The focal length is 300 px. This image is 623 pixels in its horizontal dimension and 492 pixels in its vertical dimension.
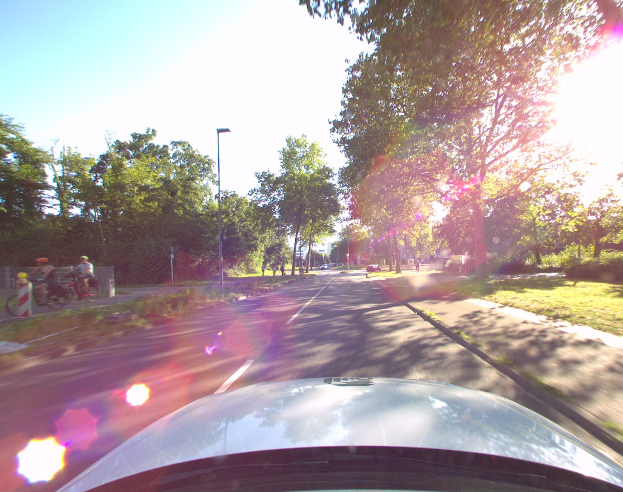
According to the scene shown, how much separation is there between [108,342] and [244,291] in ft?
33.4

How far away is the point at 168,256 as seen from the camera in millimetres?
27474

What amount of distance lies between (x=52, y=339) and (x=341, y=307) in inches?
287

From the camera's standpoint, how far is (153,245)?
90.0 ft

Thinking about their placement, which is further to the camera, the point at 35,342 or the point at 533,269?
the point at 533,269

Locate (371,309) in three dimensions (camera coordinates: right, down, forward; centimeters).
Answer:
(203, 210, 987)

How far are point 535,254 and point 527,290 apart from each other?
91.4 ft

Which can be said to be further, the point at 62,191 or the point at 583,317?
the point at 62,191

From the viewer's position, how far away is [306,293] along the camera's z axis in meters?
15.9

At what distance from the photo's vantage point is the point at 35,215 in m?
29.1

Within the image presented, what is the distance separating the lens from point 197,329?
25.0 feet

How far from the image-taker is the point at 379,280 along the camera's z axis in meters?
26.8

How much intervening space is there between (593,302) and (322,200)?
29007 mm

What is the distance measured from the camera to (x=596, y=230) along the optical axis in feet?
100.0

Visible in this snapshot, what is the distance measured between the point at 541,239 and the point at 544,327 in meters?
26.6

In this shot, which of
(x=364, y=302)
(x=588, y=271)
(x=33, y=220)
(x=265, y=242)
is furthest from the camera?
(x=265, y=242)

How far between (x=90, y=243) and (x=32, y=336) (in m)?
30.9

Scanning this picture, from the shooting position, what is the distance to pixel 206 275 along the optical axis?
35548 mm

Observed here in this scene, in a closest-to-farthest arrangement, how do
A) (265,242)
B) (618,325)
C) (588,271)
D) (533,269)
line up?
(618,325)
(588,271)
(533,269)
(265,242)

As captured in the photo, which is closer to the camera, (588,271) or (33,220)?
(588,271)

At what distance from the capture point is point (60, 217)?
33.3m

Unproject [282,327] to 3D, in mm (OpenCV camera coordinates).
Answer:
(-667, 1910, 7234)

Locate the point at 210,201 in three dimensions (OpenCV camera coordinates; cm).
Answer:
(-1453, -629, 4681)
